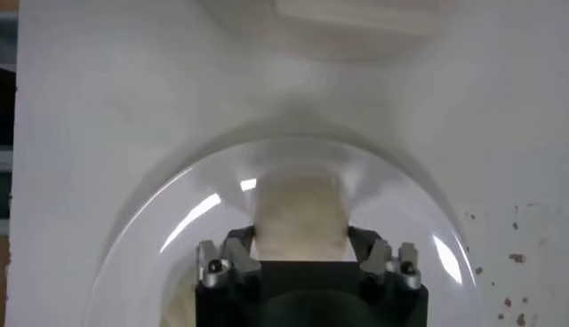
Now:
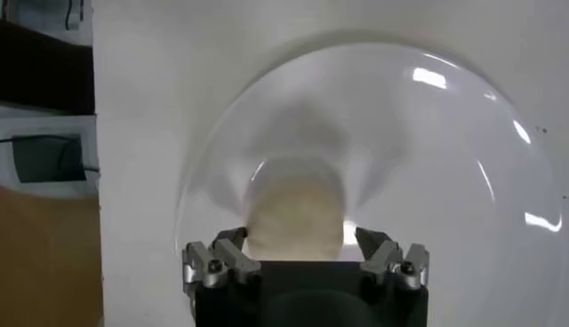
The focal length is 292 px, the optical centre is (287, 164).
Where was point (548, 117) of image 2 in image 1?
[475, 204]
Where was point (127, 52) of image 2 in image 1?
[51, 132]
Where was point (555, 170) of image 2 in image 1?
[482, 256]
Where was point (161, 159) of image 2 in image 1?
[80, 243]
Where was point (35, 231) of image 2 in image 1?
out of view
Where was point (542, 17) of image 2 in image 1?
[466, 107]
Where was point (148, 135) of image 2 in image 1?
[68, 217]
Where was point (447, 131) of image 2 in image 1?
[375, 219]
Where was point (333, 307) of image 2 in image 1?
on the gripper
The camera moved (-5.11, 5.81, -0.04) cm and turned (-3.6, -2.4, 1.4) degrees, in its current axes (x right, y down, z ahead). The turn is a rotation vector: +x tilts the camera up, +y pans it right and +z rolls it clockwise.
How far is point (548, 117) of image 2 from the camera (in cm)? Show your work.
In image 1: (475, 204)
Lens distortion: small
With the camera's turn undone = (475, 204) rotated by (3.6, 2.4, -1.4) degrees = (492, 181)
Parallax in y = 181 − 117 = 64 px
Pixels from centre = 181 − 164 = 17 px
Depth = (focal length × move down − pixels from centre × move ahead) / parallax = (292 × 5.81 − 17 × (-0.04)) / 64 = (1696.52 − (-0.68)) / 64 = 1697.2 / 64 = 26.5 cm
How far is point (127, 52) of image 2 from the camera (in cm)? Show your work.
In image 1: (51, 132)
Lens distortion: small
With the camera's turn undone = (51, 132) rotated by (3.6, 2.4, -1.4) degrees = (68, 120)
Parallax in y = 120 − 52 = 68 px
Pixels from centre = 120 − 164 = -44 px
Depth = (focal length × move down − pixels from centre × move ahead) / parallax = (292 × 5.81 − (-44) × (-0.04)) / 68 = (1696.52 − 1.76) / 68 = 1694.76 / 68 = 24.9 cm
